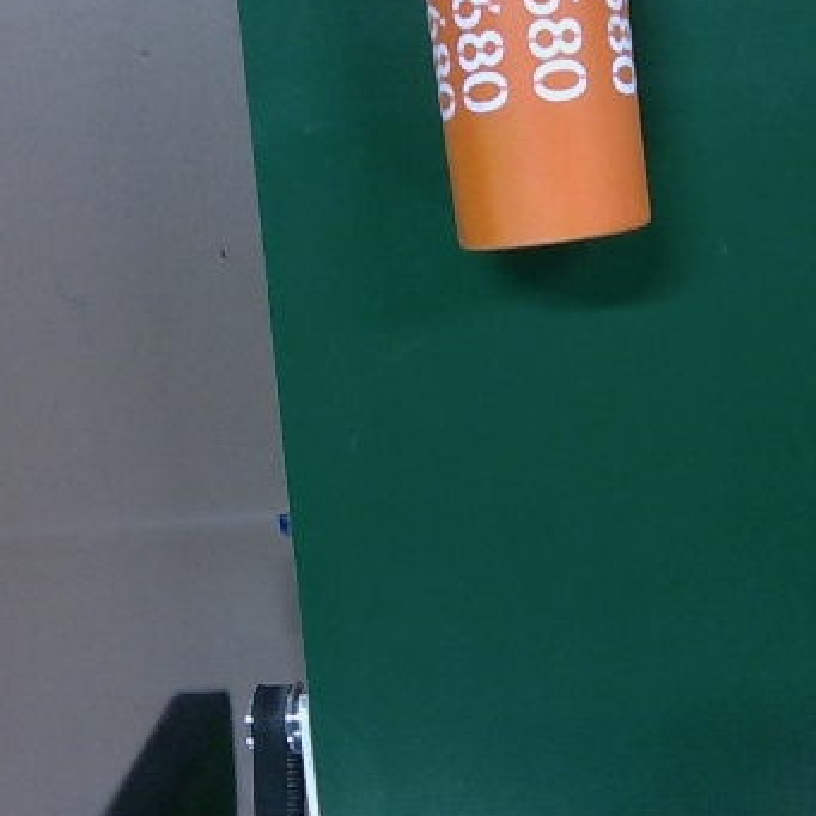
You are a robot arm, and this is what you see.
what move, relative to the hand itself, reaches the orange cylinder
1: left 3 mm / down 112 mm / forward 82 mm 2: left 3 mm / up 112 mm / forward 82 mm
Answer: 2
